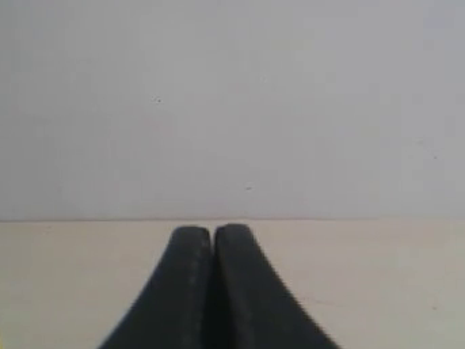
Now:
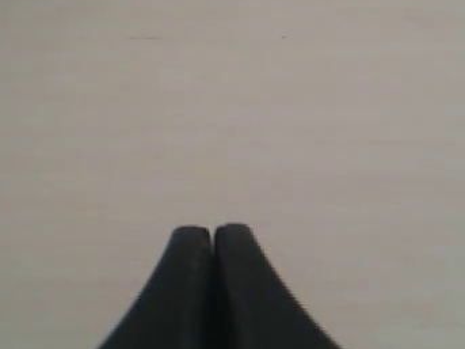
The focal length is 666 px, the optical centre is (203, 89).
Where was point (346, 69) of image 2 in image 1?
out of view
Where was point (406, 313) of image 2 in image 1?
out of view
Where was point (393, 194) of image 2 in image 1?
out of view
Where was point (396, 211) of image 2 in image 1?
out of view
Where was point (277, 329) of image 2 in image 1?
on the gripper
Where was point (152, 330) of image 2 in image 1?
on the gripper
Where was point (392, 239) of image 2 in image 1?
out of view
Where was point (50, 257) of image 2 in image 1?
out of view
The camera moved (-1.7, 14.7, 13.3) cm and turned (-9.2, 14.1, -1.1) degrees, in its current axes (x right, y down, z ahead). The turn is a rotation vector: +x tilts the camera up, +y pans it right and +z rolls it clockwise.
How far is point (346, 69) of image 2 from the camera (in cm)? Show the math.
In image 1: out of view, so can't triangulate
Depth by eye ≈ 52.4 cm
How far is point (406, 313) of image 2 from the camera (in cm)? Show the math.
In image 1: out of view, so can't triangulate
Depth by eye ≈ 33.0 cm
